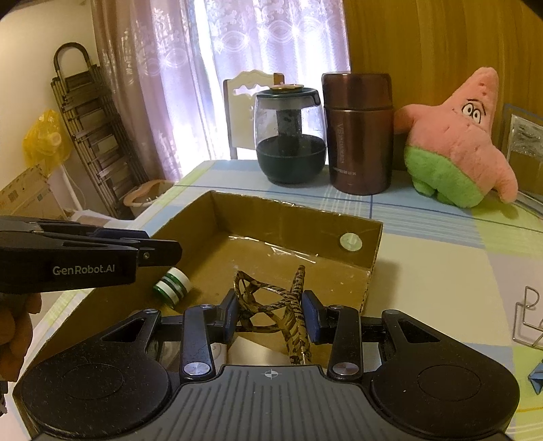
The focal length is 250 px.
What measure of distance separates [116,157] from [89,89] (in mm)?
657

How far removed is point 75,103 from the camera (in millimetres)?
1287

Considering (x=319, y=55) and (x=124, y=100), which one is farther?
(x=124, y=100)

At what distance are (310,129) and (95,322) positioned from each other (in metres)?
0.41

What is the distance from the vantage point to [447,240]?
275 millimetres

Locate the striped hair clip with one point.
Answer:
[271, 305]

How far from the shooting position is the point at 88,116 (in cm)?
142.7

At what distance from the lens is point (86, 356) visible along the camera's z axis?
0.05 m

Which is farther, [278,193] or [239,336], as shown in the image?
[278,193]

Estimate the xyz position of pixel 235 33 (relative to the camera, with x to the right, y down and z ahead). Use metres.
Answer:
(-0.188, -1.082, 1.041)

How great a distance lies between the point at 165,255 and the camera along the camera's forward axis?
17.6cm

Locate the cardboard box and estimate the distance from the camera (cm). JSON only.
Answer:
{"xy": [291, 212], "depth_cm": 27.6}

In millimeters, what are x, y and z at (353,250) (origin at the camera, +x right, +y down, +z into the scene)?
(89, 17, 261)

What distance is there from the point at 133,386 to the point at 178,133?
1754 millimetres

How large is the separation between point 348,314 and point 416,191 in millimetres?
372

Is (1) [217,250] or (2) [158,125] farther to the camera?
(2) [158,125]

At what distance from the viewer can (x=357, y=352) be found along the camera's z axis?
64 millimetres

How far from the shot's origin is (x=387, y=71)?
0.33 metres

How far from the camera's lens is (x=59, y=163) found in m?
1.23
